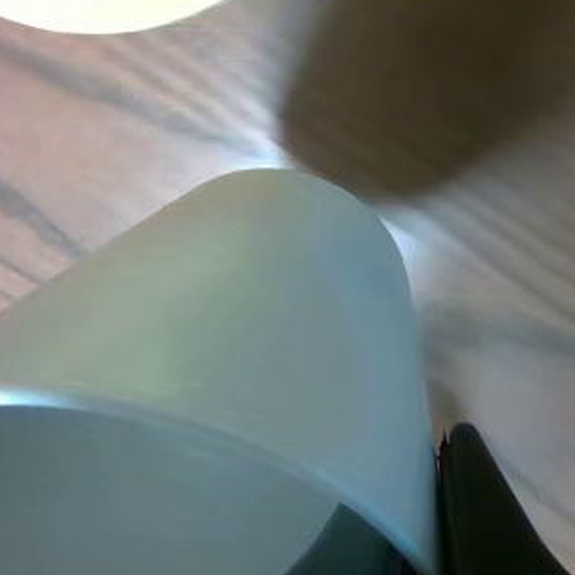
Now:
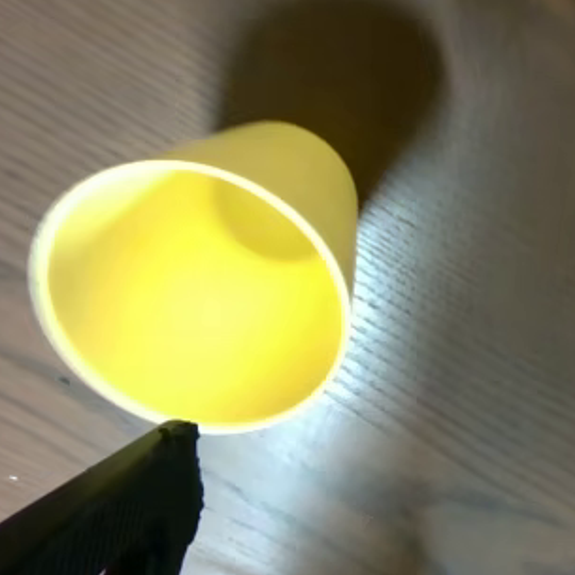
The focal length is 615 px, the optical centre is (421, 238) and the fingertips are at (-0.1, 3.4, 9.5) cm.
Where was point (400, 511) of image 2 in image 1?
[430, 356]
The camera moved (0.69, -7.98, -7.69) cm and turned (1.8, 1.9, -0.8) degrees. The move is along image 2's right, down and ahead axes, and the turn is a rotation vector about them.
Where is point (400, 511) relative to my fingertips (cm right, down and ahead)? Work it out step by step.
In image 1: (430, 356)
Lens distortion: small
Corrected for the turn = (430, 356) rotated by (-1.8, -1.9, 0.8) degrees = (408, 376)
Parallax in y = 376 − 511 = -135 px
Pixels from centre = 376 − 238 = 138 px
Depth = (focal length × move down − pixels from centre × move ahead) / parallax = (615 × (-7.98) − 138 × (-7.69)) / (-135) = (-4907.7 − (-1061.22)) / (-135) = -3846.48 / (-135) = 28.5 cm
Right of the camera = (x − centre x) × depth / focal length = (400 − 421) × 28.5 / 615 = -1.0 cm
Down from the camera = (y − centre y) × depth / focal length = (511 − 238) × 28.5 / 615 = 12.7 cm
Offset = (right, down, depth) − fingertips = (-1.0, 12.7, 28.5) − (-0.1, 3.4, 9.5) = (-0.9, 9.3, 19.0) cm
Would the fingertips close on that exact spot? no
